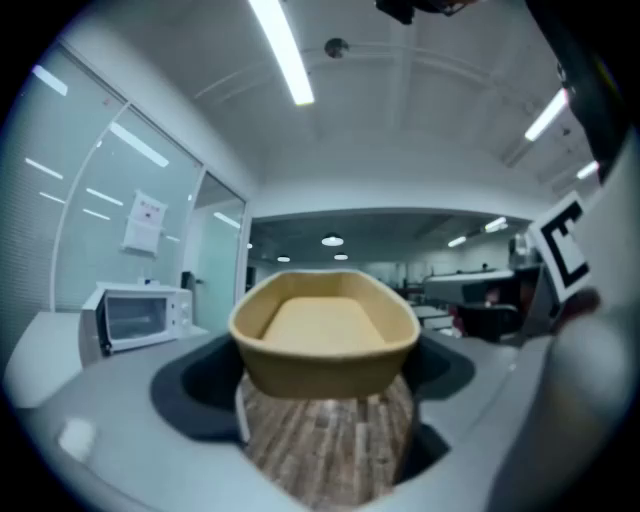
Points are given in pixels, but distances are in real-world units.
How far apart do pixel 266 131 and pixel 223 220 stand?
1.742 metres

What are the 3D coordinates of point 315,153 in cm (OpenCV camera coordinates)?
(-10.2, -180.6, 236.4)

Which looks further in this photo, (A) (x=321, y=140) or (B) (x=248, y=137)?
(A) (x=321, y=140)

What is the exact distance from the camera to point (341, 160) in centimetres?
222.8

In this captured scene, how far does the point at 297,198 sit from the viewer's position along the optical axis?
2.244 meters

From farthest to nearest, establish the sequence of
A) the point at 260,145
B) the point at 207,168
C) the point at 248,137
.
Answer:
the point at 260,145
the point at 248,137
the point at 207,168

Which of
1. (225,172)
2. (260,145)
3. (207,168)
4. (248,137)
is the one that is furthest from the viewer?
(260,145)

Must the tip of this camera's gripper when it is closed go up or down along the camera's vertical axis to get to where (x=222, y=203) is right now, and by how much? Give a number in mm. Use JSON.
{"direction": "up", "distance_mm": 791}

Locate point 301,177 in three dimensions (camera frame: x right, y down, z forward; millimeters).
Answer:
(-326, -1294, 2316)

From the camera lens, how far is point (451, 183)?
1.797 m

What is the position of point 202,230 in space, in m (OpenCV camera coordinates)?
(-1.510, -0.322, 1.620)

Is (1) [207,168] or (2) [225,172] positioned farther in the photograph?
(2) [225,172]

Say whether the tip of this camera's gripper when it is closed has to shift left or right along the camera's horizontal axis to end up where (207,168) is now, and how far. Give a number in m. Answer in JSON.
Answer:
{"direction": "left", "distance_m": 1.362}

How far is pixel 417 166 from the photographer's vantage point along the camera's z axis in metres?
1.946

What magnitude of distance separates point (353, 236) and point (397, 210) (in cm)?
322.9

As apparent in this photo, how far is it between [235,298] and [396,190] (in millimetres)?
2783

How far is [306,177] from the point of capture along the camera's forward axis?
229.4 centimetres

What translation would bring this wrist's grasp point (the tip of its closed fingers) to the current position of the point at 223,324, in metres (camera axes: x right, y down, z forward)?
(-1.360, 0.900, 1.661)

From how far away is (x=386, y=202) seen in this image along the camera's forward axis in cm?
195.1

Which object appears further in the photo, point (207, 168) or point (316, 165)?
point (316, 165)

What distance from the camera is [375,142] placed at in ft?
7.115

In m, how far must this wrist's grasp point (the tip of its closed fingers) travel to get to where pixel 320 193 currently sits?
2.295

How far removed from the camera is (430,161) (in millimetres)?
1912

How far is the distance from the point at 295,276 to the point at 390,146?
295.4 centimetres

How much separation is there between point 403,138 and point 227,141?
2.848 meters

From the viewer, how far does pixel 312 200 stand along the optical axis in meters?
2.182

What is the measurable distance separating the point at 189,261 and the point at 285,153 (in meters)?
2.438
